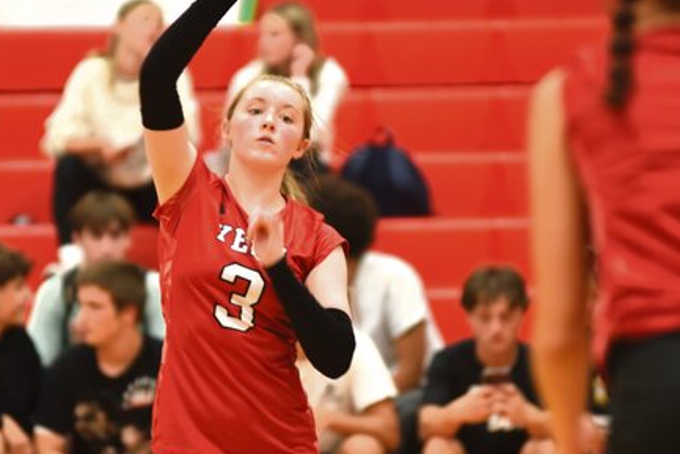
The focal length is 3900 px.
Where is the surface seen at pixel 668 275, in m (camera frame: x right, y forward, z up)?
(0.43, 5.12, -0.06)

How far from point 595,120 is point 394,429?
22.5 ft

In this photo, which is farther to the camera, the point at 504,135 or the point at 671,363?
the point at 504,135

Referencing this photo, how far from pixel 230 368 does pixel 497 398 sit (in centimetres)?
433

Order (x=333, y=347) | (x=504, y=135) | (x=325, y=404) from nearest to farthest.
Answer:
(x=333, y=347) → (x=325, y=404) → (x=504, y=135)

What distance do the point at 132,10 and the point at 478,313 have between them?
2.87 metres

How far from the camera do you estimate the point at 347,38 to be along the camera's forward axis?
17.2 m

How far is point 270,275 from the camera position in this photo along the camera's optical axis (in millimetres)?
7476

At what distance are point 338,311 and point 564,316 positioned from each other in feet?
8.17

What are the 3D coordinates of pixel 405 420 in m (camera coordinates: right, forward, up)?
(0.21, 12.49, -0.62)

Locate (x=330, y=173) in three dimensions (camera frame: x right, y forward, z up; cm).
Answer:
(-3, 1402, 19)

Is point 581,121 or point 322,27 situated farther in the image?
point 322,27

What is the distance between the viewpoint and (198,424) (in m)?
7.87

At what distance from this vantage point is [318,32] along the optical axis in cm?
1634

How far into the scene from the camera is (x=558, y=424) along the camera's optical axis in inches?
215

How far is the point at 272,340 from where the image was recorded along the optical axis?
793cm

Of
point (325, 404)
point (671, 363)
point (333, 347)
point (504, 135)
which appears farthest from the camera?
point (504, 135)

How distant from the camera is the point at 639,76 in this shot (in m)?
5.24

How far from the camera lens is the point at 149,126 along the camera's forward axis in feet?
25.7

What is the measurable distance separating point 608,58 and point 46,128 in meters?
10.9

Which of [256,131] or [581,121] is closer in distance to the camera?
[581,121]

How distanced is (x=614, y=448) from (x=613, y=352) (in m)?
0.18

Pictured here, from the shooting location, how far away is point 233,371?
790 centimetres
